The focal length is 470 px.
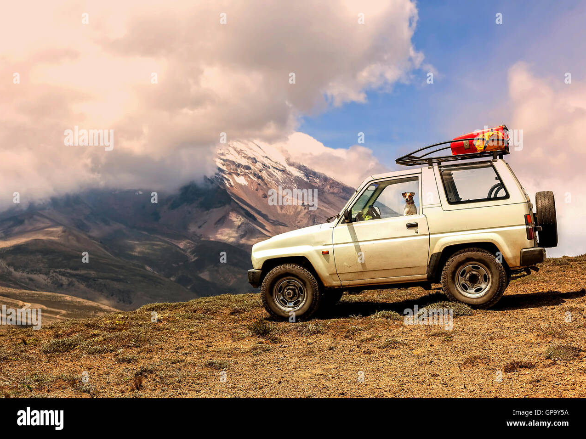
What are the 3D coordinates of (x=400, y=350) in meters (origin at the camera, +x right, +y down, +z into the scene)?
(1.63, 1.98, 7.19)

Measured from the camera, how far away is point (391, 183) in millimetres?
9165

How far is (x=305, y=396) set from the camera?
5.77m

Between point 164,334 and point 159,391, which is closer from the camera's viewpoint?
point 159,391

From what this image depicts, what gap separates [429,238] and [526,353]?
295cm

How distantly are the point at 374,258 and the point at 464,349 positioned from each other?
8.63ft

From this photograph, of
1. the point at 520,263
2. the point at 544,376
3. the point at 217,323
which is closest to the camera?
the point at 544,376

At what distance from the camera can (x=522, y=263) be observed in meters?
8.35

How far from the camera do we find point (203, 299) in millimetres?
15178

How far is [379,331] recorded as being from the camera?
328 inches

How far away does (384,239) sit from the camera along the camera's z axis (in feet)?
29.4

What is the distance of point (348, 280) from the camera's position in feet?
30.3

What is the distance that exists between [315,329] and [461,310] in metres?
2.63

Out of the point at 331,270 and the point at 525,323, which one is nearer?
the point at 525,323

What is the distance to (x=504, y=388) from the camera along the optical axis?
527 cm

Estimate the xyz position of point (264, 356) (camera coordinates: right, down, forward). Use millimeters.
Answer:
(-450, 2194, 7621)

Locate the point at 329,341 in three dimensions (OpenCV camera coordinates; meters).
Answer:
(0.62, 2.08, 8.11)

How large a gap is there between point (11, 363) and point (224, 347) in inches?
147

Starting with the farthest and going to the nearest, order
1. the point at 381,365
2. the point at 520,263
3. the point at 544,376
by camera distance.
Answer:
the point at 520,263 → the point at 381,365 → the point at 544,376

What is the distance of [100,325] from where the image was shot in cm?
1072

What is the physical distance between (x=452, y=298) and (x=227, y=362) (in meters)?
4.34
